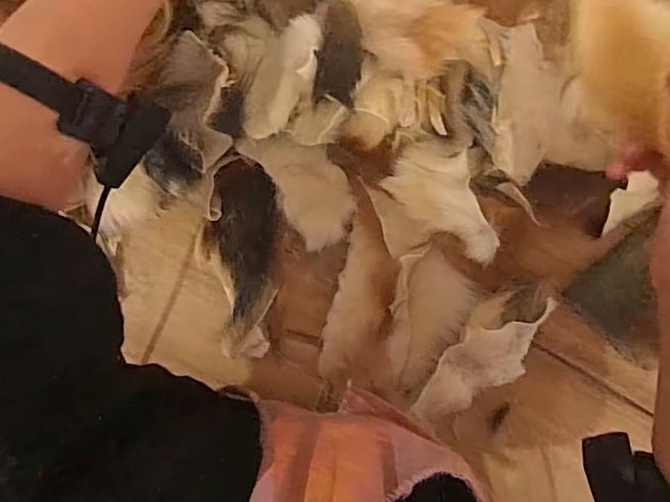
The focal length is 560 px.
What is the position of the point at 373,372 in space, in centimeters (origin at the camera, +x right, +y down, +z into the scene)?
(3.3, 10.4, 48.2)

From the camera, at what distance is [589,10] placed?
319 mm

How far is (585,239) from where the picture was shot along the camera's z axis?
478mm

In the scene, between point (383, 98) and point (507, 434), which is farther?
point (507, 434)

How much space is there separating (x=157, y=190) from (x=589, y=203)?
0.367 meters

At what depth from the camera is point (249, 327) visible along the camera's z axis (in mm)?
494

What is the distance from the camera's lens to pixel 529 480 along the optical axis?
50.0 centimetres

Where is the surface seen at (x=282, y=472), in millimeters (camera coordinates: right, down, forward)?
(-30, 124, 312)

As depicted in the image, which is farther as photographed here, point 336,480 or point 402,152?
point 402,152

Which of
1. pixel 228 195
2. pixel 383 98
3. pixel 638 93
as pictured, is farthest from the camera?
pixel 228 195

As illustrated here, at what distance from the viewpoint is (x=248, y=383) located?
0.507 m

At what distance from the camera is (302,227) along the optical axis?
1.573ft

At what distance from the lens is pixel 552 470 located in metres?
0.502

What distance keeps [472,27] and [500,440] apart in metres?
0.348

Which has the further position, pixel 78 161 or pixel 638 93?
pixel 78 161

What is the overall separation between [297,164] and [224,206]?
7.6cm

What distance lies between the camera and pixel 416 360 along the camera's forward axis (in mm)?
480

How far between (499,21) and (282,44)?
0.175 metres

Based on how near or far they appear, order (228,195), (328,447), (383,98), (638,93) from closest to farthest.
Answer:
1. (638,93)
2. (328,447)
3. (383,98)
4. (228,195)

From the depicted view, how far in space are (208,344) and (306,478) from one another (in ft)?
0.733

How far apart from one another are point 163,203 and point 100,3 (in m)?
0.191

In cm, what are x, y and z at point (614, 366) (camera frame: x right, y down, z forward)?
(24.4, 10.1, 49.4)

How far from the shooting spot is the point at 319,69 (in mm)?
408
